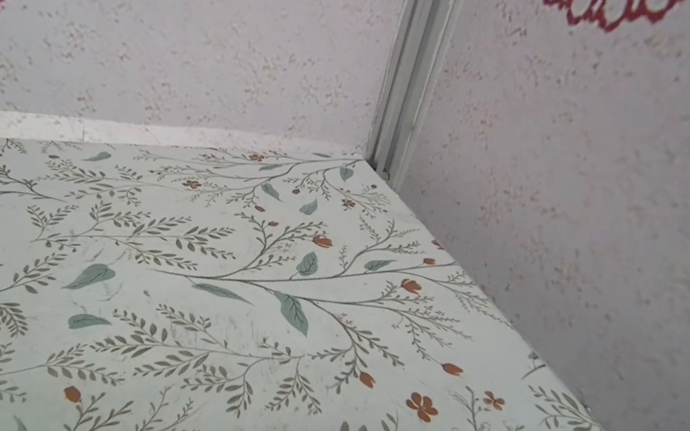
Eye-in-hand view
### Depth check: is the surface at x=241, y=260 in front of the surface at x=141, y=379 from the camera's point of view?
No

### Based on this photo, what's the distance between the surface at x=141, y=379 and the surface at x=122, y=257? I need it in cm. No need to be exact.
10 cm

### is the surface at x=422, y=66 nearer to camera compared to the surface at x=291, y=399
No

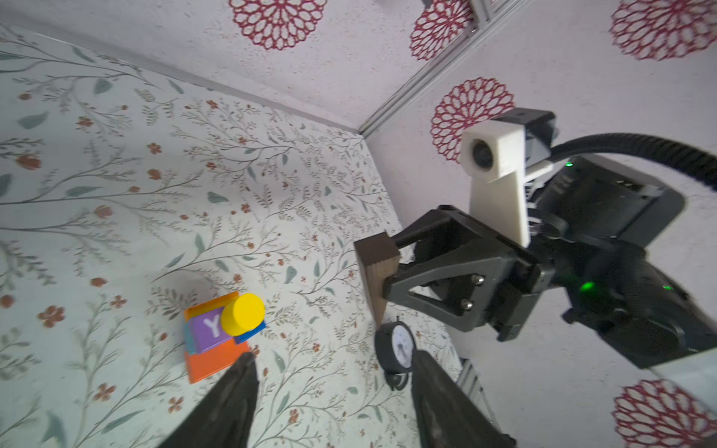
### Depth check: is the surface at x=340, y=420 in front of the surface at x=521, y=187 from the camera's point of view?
No

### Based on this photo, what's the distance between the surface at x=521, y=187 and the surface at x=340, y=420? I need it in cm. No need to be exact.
38 cm

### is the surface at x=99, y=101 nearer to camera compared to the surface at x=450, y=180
Yes

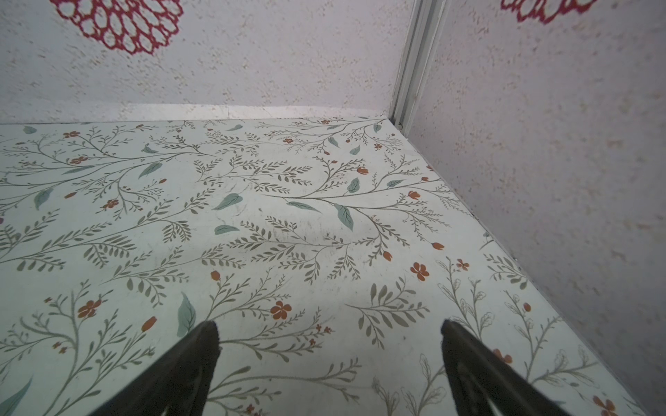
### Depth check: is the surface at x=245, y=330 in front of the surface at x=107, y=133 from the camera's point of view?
Yes

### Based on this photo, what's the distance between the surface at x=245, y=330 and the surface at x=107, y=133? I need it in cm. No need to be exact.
36 cm

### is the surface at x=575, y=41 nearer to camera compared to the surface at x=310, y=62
Yes

